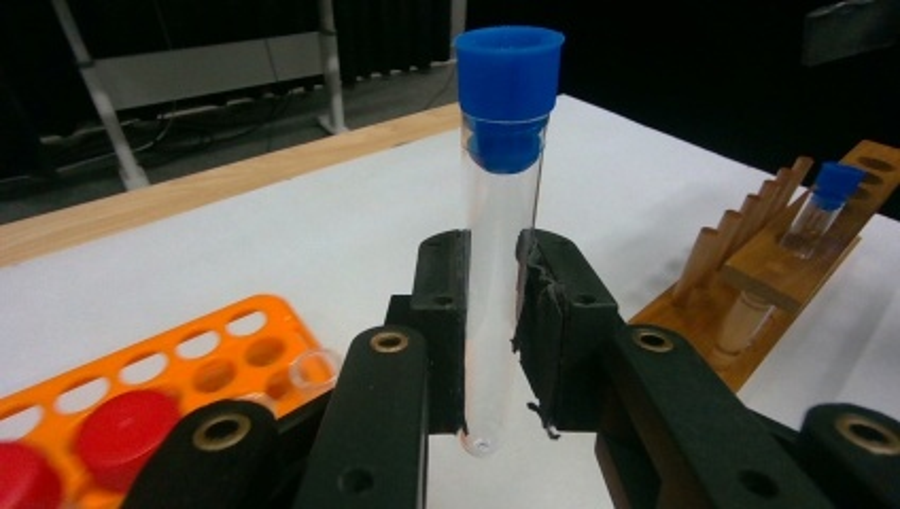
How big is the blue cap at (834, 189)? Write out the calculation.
Physical size ~ 2.1 cm
Endpoints: (827, 209), (844, 166)
Size in the image = sqrt((844 - 827)**2 + (209 - 166)**2) = 46 px
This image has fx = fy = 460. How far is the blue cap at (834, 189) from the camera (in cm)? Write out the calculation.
Depth = focal length * physical size / size in the image = 460 * 2.1 / 46 = 21.0 cm
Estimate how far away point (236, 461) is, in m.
0.05
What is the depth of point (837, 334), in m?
0.30
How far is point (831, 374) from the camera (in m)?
0.28
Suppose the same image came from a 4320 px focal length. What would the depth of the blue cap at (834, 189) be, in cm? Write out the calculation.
Depth = focal length * physical size / size in the image = 4320 * 2.1 / 46 = 197.2 cm
